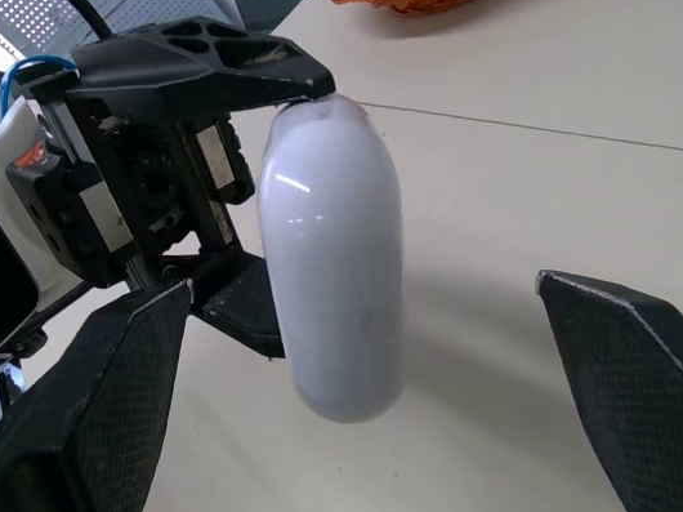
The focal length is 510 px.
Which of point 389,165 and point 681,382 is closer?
point 681,382

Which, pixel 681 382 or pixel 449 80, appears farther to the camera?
pixel 449 80

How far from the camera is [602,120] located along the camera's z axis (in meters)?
0.28

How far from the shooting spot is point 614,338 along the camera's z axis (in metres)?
0.08

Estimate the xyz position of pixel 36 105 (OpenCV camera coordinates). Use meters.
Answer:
(-0.085, -0.042, 0.134)

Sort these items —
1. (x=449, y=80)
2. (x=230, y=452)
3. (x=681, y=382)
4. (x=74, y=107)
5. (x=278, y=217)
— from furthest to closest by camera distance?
(x=449, y=80) → (x=230, y=452) → (x=74, y=107) → (x=278, y=217) → (x=681, y=382)

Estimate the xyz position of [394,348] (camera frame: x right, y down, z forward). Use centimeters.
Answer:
(1.0, 1.8, 9.8)

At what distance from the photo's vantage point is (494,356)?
23.6 centimetres

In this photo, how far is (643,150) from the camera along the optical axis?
25.8cm

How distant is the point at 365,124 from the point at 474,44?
352mm

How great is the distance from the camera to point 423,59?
0.42 metres

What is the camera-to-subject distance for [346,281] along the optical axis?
8.6 cm

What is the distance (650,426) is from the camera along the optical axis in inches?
2.77

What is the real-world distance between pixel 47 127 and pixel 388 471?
0.641 ft

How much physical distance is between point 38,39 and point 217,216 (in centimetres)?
100.8

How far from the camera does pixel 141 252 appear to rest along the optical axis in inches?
6.26

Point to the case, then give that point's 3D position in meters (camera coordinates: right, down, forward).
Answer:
[334, 279], at (-0.001, 0.004, 0.086)

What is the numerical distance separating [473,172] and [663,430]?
10.42 inches
